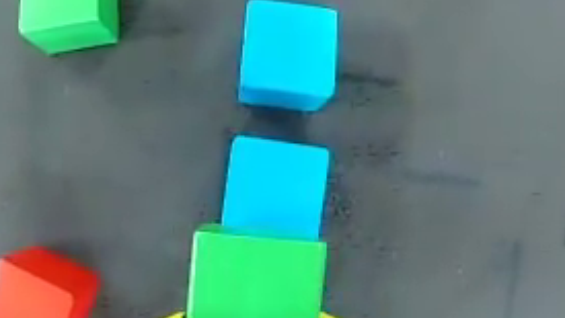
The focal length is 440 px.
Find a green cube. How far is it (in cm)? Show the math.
Location: (255, 288)
Endpoints: (190, 291), (319, 305)
Size in pixels = sqrt((319 - 190)**2 + (305 - 291)**2) = 130 px
Physical size ~ 2.8 cm
Depth = focal length * physical size / size in pixels = 440 * 2.8 / 130 = 9.5 cm
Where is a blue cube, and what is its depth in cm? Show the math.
Location: (290, 42)
Endpoints: (243, 50), (335, 61)
Size in pixels = sqrt((335 - 243)**2 + (61 - 50)**2) = 93 px
Physical size ~ 2.8 cm
Depth = focal length * physical size / size in pixels = 440 * 2.8 / 93 = 13.2 cm
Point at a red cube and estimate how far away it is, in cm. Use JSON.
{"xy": [40, 298], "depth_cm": 12.0}
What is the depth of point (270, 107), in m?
0.157
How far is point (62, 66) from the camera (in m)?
0.154
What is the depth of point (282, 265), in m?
0.092
